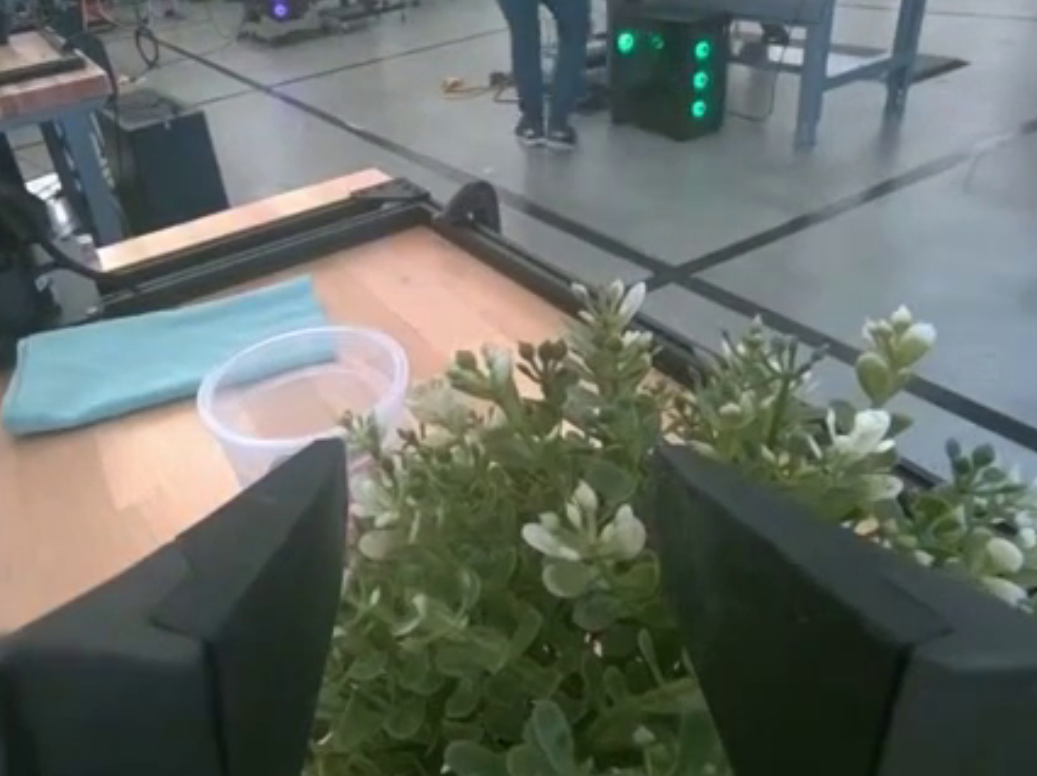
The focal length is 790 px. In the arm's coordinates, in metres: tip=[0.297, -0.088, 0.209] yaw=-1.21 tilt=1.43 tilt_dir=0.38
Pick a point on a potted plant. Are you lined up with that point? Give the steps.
Potted plant: at (509, 684)
Going straight down, the gripper lands at: (526, 648)
Gap right in the image ≈ -0.004 m
Gap up in the image ≈ -0.002 m
Image right, in the arm's axes = (cos(yaw), sin(yaw)) = (cos(-1.21), sin(-1.21)) = (0.353, -0.936)
Image up, in the arm's axes = (-sin(yaw), cos(yaw)) = (0.936, 0.353)
Move = gap right * image right + gap up * image up = -0.004 * (0.353, -0.936) + (-0.002) * (0.936, 0.353) = (-0.003, 0.003) m
Goal = tip + move = (0.297, -0.088) + (-0.003, 0.003) = (0.294, -0.085) m
Distance to move = sqrt((-0.003)^2 + 0.003^2) = 0.004 m
Lined up (within 0.02 m)? 0.004 < 0.02, so yes
